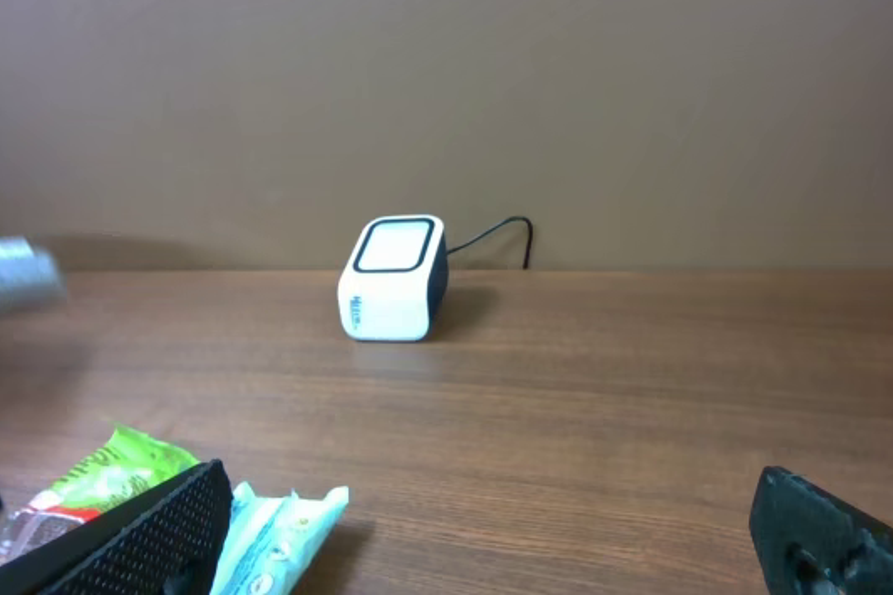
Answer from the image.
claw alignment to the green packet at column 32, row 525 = 26 centimetres to the left; 17 centimetres down.
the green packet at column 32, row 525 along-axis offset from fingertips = 15 centimetres.
